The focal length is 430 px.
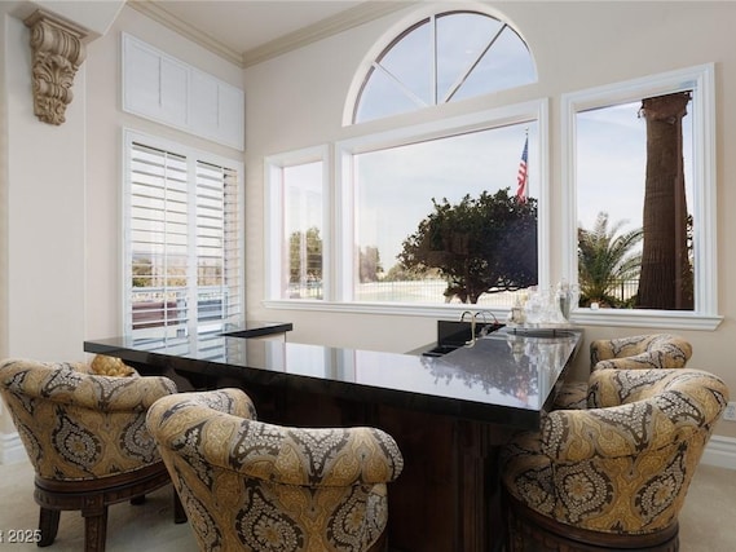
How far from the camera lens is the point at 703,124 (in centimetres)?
275

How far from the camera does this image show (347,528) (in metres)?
1.06

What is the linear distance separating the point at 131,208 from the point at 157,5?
1.94 meters

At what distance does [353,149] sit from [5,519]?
145 inches

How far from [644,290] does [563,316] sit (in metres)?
0.68

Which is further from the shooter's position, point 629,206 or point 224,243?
point 224,243

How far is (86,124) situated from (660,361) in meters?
4.36

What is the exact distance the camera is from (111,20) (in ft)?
10.5

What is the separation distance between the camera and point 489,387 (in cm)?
134

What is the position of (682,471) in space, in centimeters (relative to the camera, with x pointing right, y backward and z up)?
(95, -124, -59)

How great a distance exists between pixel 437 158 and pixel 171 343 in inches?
112

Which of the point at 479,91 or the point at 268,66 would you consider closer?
the point at 479,91

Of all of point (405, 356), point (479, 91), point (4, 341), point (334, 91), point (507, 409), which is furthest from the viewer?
point (334, 91)

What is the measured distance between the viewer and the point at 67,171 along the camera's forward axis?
325 centimetres

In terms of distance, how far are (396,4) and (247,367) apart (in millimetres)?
3786

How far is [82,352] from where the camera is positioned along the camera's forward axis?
3.33 metres

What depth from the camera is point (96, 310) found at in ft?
12.1

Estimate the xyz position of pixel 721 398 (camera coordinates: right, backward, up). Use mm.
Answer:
(1038, -1211, -361)

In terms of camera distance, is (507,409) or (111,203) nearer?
(507,409)

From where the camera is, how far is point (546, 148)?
128 inches

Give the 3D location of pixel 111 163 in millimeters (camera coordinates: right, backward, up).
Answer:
(-2227, -3790, 981)

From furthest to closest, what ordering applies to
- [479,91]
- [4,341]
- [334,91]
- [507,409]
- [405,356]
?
[334,91], [479,91], [4,341], [405,356], [507,409]

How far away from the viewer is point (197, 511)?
1.11 m
